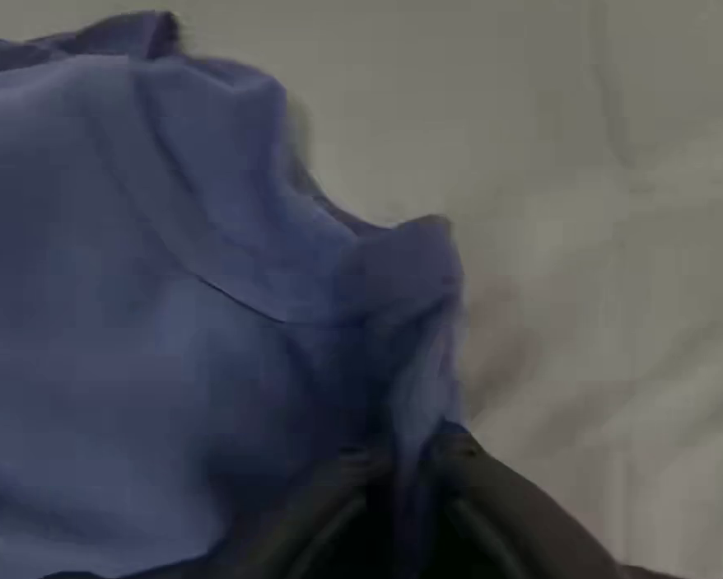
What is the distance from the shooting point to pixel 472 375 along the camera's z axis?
4.99 inches

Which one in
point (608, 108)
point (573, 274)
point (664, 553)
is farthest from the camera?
point (608, 108)

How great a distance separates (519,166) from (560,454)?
100mm

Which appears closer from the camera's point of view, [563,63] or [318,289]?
[318,289]

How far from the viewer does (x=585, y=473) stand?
0.373 feet

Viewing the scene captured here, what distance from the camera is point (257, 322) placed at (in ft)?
0.45

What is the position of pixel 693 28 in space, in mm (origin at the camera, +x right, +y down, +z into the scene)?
(209, -161, 212)

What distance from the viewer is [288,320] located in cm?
13.8

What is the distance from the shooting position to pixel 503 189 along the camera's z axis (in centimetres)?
15.4

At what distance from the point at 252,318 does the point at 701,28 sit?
0.31 meters

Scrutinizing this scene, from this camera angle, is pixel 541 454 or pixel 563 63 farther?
pixel 563 63

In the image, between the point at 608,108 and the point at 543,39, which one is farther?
the point at 543,39

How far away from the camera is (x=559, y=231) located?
0.15 metres

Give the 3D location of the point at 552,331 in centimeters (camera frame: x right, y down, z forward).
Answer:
(5.6, 1.4, 13.2)

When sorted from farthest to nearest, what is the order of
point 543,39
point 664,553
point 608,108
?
point 543,39
point 608,108
point 664,553

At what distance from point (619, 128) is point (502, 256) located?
0.289 ft

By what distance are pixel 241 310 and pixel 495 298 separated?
2.99 inches

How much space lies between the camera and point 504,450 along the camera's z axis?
0.12 meters

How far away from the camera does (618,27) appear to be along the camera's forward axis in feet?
0.68

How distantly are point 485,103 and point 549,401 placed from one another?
0.12 meters

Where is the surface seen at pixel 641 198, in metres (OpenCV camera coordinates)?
(0.104, -0.032, 0.151)

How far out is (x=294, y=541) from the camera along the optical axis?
0.231 feet

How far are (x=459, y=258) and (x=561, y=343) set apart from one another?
4.0 centimetres
